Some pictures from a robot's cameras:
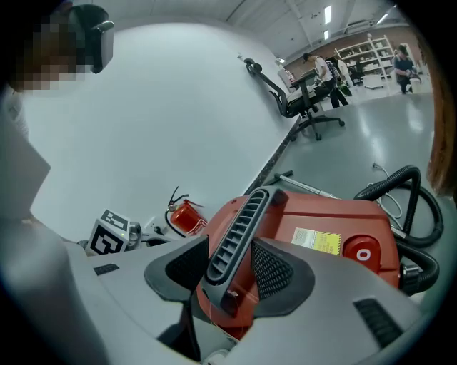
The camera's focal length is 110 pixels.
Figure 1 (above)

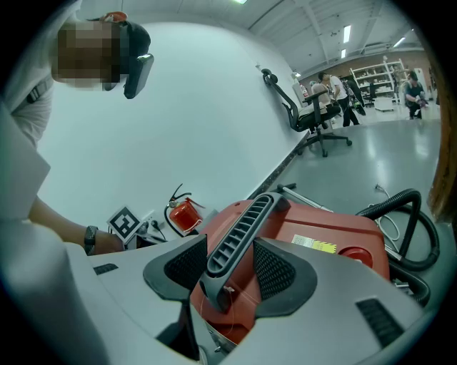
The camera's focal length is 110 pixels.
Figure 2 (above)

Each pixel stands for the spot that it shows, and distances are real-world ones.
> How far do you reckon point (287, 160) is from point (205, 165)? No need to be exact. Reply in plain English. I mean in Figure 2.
The straight-line distance between point (287, 160) and point (205, 165) is 1013 mm.
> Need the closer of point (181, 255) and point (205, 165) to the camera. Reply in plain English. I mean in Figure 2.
Depth-wise, of point (181, 255) and point (205, 165), the nearer is point (181, 255).
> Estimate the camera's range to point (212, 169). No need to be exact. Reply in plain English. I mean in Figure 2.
The range from the camera to point (212, 169) is 700 mm.
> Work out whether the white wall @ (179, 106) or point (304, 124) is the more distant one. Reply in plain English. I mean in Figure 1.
Between the white wall @ (179, 106) and point (304, 124), the greater distance from the camera belongs to point (304, 124).
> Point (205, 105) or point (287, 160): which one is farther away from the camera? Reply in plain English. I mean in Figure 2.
Between point (205, 105) and point (287, 160), the more distant from the lens is point (287, 160).
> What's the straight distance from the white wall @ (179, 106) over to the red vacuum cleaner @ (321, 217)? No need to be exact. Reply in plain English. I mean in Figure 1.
From the white wall @ (179, 106) to the red vacuum cleaner @ (321, 217) it is 835 mm.
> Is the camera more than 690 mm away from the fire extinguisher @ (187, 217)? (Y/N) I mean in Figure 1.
N.
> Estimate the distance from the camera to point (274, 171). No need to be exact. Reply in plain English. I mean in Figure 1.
Looking through the camera, point (274, 171) is about 997 mm away.
